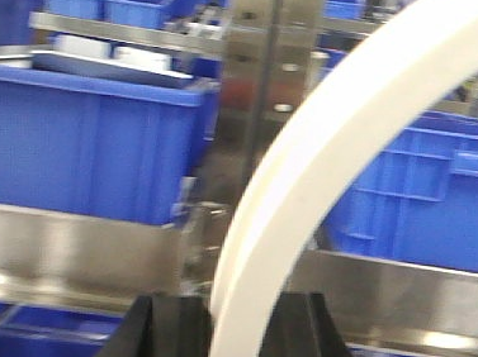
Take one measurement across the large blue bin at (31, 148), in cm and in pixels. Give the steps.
Real span ≈ 14.9 cm
Edge pixels: (26, 206), (40, 71)
Span in pixels = √((40 − 26)² + (206 − 71)²) = 136 px
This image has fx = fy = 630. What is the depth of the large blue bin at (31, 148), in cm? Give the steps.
Distance from the camera = focal length × real span ÷ span in pixels = 630 × 14.9 ÷ 136 = 69.0 cm
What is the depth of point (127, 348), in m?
0.096
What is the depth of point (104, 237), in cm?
67.0
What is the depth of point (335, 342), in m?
0.100
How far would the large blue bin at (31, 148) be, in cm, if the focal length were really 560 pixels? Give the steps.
Distance from the camera = focal length × real span ÷ span in pixels = 560 × 14.9 ÷ 136 = 61.4 cm
